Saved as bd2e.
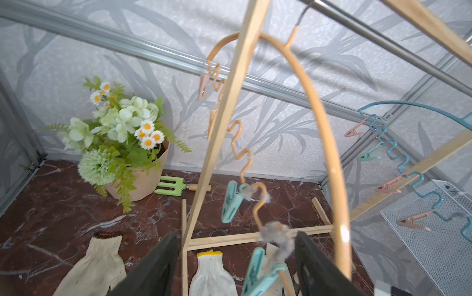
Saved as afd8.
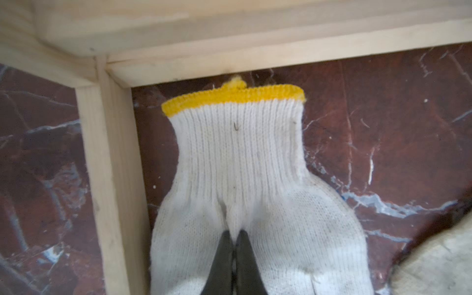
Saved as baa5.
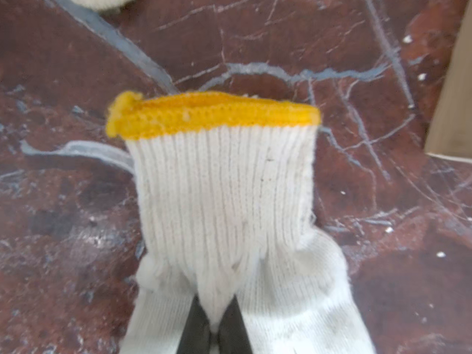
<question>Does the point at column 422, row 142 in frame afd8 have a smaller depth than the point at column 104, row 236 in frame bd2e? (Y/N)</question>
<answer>Y</answer>
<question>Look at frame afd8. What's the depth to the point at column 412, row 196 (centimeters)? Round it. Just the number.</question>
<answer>10</answer>
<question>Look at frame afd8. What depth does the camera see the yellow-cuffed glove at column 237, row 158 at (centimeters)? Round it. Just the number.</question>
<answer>9</answer>
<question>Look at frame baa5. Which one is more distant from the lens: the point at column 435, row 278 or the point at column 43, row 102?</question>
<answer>point at column 435, row 278</answer>
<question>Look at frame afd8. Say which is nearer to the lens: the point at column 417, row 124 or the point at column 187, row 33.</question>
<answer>point at column 187, row 33</answer>
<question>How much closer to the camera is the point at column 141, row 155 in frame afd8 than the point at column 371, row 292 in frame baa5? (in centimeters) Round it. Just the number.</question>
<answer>2</answer>
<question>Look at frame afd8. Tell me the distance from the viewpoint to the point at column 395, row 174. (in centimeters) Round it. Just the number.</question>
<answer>10</answer>
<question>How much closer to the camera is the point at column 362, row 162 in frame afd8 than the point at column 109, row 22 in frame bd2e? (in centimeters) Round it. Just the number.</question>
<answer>26</answer>
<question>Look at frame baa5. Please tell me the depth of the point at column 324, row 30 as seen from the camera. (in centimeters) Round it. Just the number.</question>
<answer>10</answer>
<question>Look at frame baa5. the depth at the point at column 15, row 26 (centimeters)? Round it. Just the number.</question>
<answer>7</answer>
